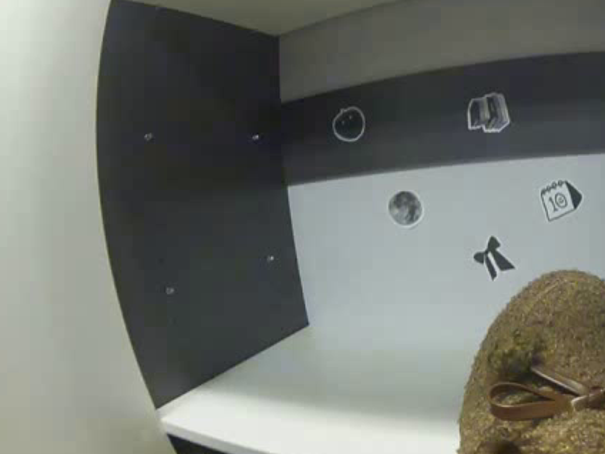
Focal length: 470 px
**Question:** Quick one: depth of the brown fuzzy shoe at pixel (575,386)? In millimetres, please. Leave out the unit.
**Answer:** 112

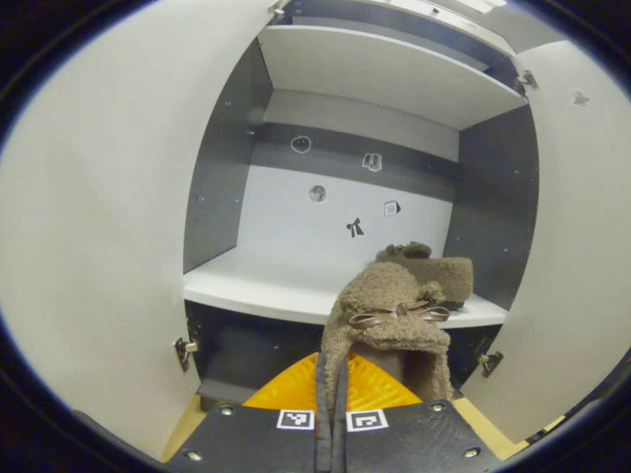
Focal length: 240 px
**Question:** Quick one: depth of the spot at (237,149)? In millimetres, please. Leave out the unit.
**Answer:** 363

